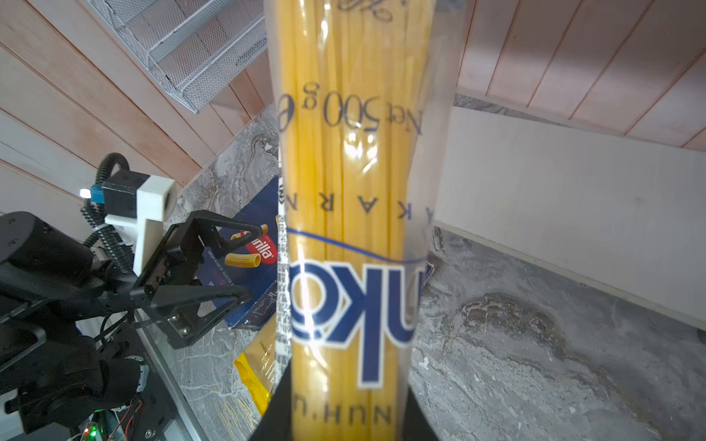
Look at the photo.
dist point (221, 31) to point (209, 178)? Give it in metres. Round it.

0.29

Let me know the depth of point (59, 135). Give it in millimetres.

440

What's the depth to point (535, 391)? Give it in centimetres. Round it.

29

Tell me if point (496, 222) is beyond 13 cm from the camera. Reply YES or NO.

YES.

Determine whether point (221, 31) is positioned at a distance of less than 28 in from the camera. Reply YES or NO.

YES.

